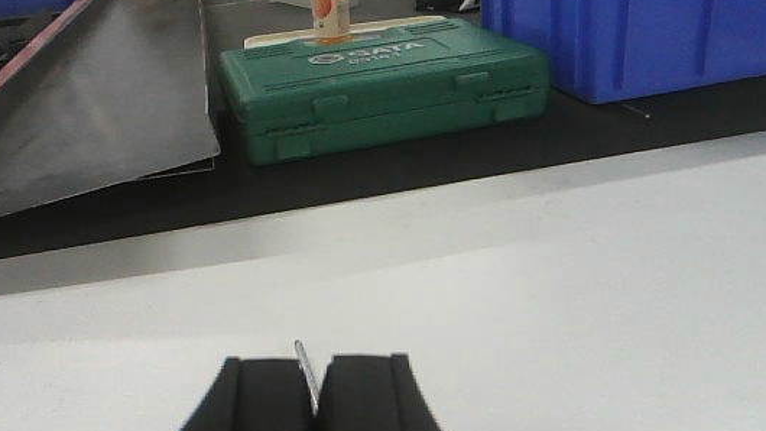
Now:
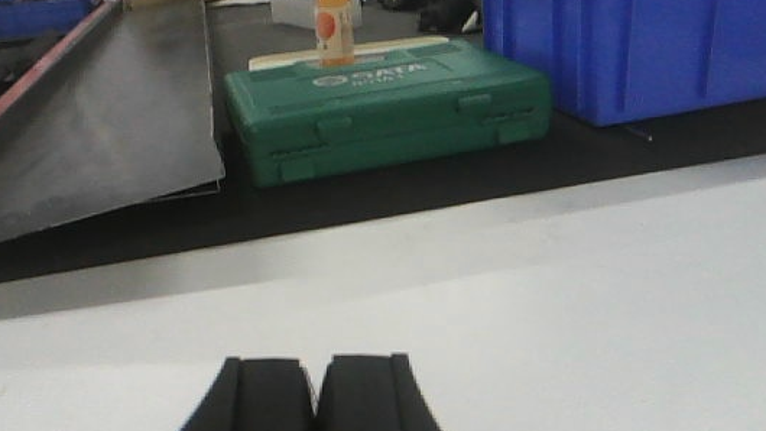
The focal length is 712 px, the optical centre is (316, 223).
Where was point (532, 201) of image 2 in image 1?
[529, 180]
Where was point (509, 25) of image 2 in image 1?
[507, 2]
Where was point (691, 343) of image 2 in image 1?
[687, 319]
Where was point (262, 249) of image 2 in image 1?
[257, 227]
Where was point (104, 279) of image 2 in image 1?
[99, 257]
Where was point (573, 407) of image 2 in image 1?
[568, 381]
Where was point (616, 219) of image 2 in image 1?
[613, 196]
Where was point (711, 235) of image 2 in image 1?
[708, 212]
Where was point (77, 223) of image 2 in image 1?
[71, 201]
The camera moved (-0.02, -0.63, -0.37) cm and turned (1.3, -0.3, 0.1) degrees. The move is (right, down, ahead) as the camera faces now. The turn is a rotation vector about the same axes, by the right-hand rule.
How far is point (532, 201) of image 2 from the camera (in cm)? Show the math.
Match in image 1: (529, 180)
Lens distortion: small
Corrected for the turn = (529, 180) rotated by (-1.3, 0.3, -0.1) degrees = (533, 196)
Disparity in y = 196 - 201 = -5 px, too small to triangulate
Estimated depth ≈ 75.4 cm
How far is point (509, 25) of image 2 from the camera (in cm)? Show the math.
Match in image 1: (507, 2)
Lens distortion: small
Corrected for the turn = (507, 2) rotated by (-1.3, 0.3, -0.1) degrees = (509, 19)
Disparity in y = 19 - 25 = -6 px, too small to triangulate
Estimated depth ≈ 97.5 cm
